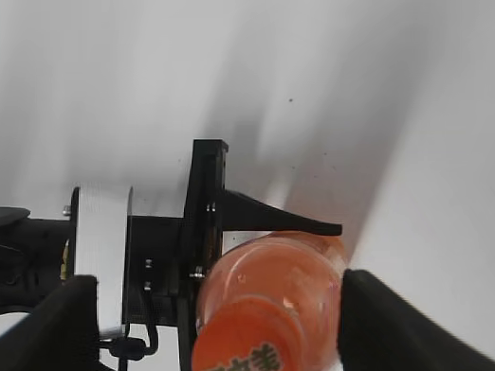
Give the two-axis move, ignoring depth, that centers the gripper on the orange cap.
6 mm right / 16 mm down.

For alignment with the bottle, is a rightward move of the end effector required? Write 1 for yes and 0 for no.
1

i need the depth for the orange cap
126 mm.

From where this photo was taken, how far away is the bottle?
149 mm.

